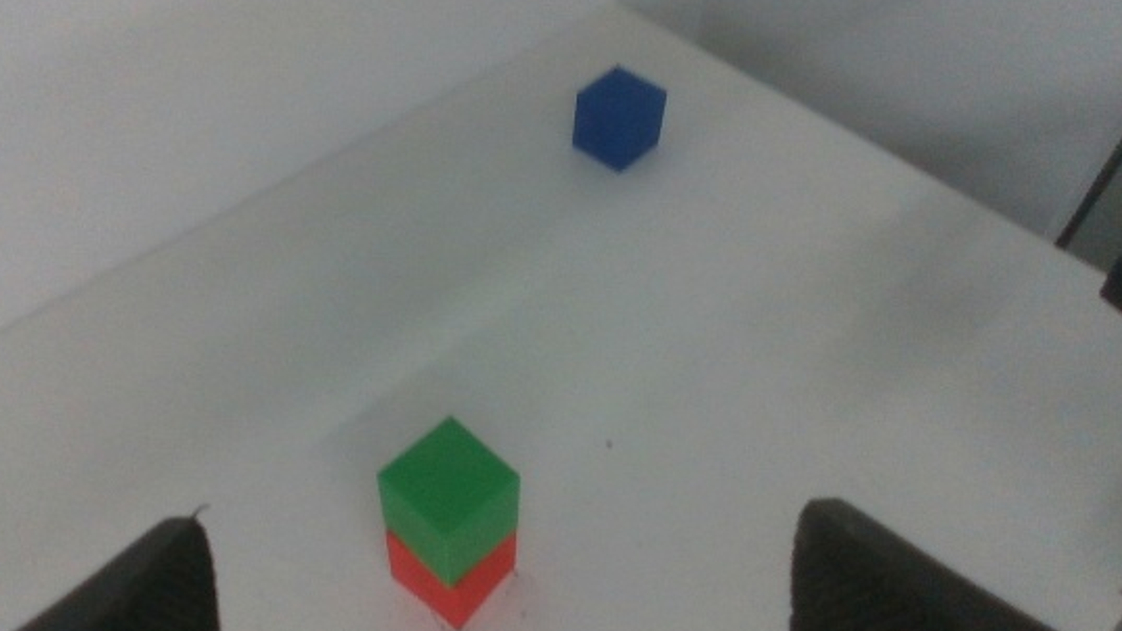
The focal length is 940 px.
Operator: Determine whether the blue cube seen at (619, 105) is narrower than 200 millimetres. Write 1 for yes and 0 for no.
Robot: 1
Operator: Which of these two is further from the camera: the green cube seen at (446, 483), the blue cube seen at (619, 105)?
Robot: the blue cube
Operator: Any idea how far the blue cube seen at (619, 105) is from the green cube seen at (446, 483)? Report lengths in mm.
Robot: 387 millimetres
